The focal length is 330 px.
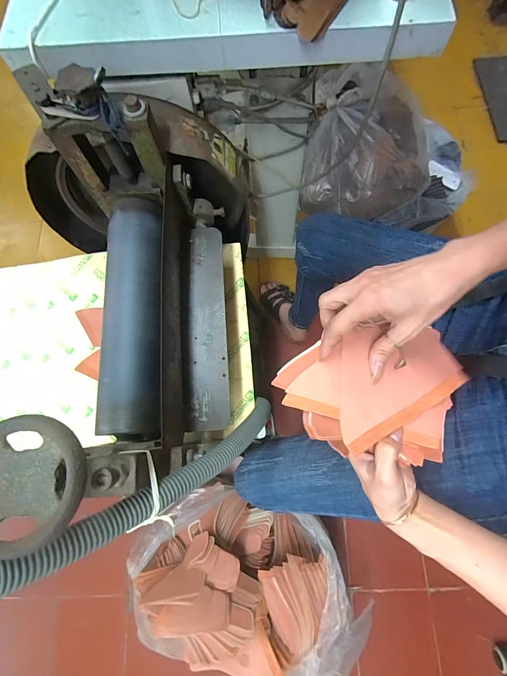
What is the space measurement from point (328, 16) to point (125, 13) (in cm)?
24.5

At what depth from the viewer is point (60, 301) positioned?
576mm

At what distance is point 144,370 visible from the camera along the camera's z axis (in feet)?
1.243

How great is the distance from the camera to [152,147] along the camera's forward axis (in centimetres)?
38.0

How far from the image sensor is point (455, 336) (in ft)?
1.434

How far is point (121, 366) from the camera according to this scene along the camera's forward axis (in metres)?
0.371

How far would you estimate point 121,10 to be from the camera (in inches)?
15.84

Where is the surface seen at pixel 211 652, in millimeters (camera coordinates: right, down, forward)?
(-79, 601, 625)

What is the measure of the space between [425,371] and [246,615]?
610mm

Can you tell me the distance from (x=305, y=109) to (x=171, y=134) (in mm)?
284

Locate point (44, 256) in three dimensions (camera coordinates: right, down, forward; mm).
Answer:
(-721, -282, 1131)

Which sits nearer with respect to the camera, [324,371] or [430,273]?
[430,273]

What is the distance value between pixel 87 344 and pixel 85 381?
0.061 meters

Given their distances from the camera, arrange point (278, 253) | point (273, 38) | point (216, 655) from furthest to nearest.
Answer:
point (278, 253), point (216, 655), point (273, 38)

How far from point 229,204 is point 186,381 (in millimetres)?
328

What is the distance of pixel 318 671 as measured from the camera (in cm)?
60.6

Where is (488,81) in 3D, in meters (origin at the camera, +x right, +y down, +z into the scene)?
(0.940, -1.027, 1.313)

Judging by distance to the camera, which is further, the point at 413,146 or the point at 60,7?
the point at 413,146

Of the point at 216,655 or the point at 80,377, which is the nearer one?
the point at 80,377

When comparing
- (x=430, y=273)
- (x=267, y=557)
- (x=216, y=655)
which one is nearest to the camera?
(x=430, y=273)

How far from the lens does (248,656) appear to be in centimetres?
61.0

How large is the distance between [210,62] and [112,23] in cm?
12.2

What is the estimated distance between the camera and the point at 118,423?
0.351m
